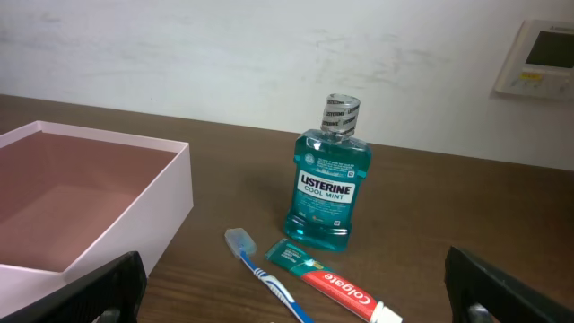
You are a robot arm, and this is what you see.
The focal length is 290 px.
point (508, 82) z distance from camera: 0.538 metres
closest between point (23, 230) and point (93, 283): point (93, 283)
lens-to-point (324, 225) distance: 0.318 metres
